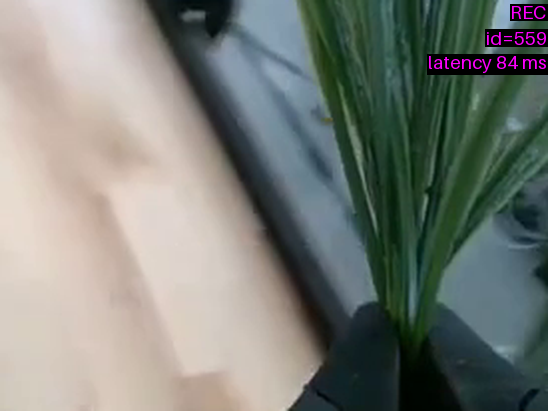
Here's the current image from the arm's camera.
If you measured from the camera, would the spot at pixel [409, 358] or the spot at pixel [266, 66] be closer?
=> The spot at pixel [409, 358]
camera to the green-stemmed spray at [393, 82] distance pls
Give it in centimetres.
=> 9.3 cm
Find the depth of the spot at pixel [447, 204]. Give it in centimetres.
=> 9.6 cm
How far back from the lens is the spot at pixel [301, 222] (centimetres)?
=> 41.2 cm
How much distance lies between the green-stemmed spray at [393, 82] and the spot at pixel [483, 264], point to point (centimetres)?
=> 239.3 cm
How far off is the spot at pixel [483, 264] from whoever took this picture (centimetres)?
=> 234.4 cm
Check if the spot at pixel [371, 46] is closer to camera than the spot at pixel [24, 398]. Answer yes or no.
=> Yes
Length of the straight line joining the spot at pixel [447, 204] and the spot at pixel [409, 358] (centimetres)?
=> 2.5 cm
